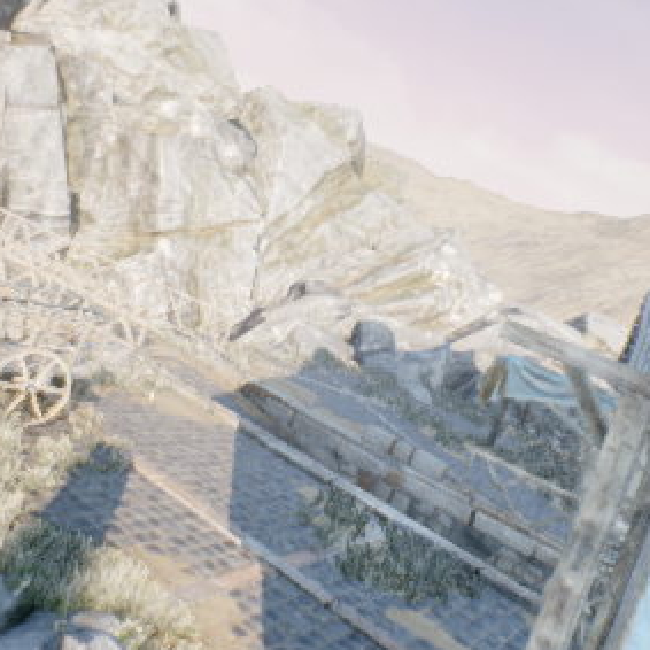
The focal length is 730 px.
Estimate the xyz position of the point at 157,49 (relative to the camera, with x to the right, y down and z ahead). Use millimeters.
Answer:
(-9370, -15423, 38478)

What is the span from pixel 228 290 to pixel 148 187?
261 inches

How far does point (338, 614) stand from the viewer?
9.59 metres

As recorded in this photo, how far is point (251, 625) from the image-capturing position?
8557 millimetres

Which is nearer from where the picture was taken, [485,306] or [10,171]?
[10,171]

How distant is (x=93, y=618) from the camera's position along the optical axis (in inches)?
271

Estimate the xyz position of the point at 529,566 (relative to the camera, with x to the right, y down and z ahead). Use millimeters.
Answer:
(4235, 4880, 16730)

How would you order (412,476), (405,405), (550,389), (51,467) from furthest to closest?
1. (405,405)
2. (550,389)
3. (412,476)
4. (51,467)

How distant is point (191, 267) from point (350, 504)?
81.1 ft

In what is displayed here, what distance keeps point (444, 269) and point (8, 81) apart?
23.3 m

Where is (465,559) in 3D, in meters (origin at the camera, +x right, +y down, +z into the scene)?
(2.27, 3.73, 13.08)

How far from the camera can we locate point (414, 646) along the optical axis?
9734 mm

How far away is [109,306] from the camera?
21.5 meters

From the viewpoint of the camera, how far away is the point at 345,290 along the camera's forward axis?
119 feet

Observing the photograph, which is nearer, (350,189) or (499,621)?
(499,621)

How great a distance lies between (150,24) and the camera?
127 ft

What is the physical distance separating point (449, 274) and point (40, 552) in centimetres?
3190

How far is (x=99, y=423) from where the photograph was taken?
1202 centimetres

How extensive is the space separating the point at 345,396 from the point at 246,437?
8966 millimetres

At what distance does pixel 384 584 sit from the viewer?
10.8 m

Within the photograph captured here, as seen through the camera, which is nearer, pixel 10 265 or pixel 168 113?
pixel 10 265

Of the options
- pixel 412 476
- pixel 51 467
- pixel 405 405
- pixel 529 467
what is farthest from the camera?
pixel 405 405

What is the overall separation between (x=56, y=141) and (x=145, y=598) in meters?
31.4
